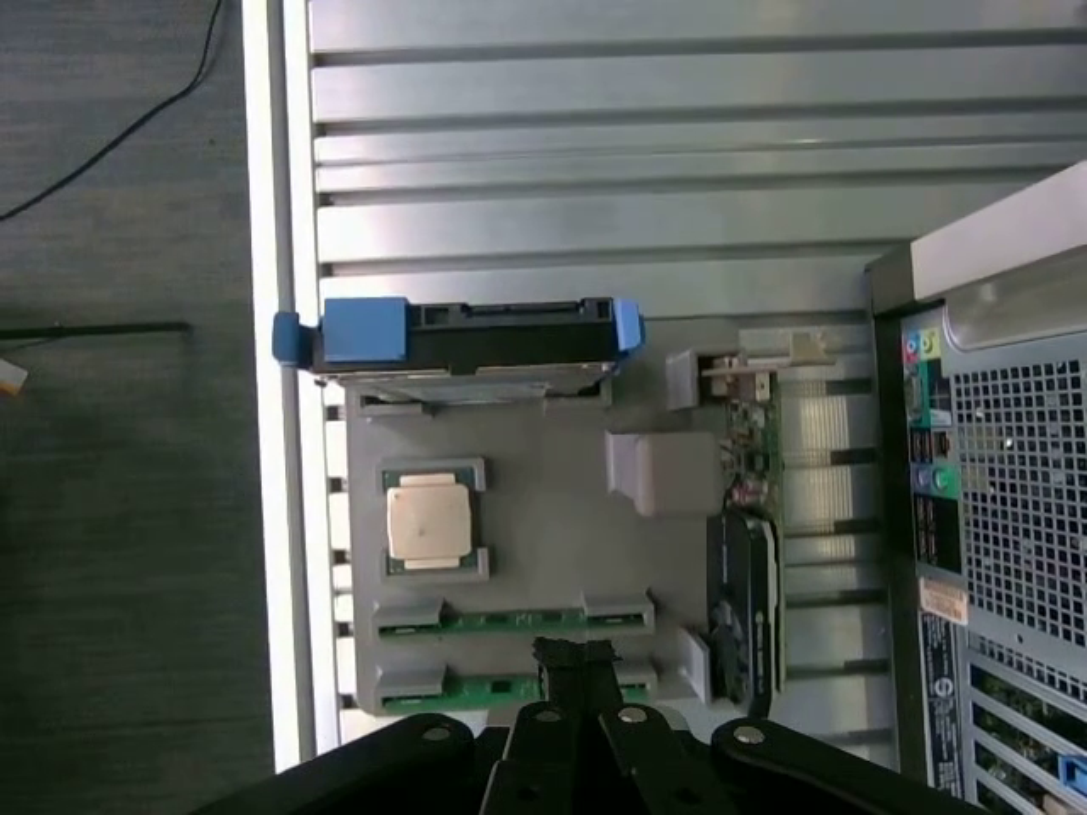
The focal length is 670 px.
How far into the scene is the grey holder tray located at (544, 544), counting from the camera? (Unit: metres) The camera is 0.364 metres from the grey holder tray located at (544, 544).
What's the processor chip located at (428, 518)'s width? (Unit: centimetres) About 4.3 centimetres, judging by the image.
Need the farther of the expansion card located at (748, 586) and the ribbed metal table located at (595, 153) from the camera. The ribbed metal table is more distant.
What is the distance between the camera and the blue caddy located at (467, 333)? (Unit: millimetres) Somewhere near 218 millimetres.
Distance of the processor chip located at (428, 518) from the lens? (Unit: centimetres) It's about 34.9 centimetres away.
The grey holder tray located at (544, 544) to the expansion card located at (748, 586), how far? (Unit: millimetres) The distance is about 113 millimetres.
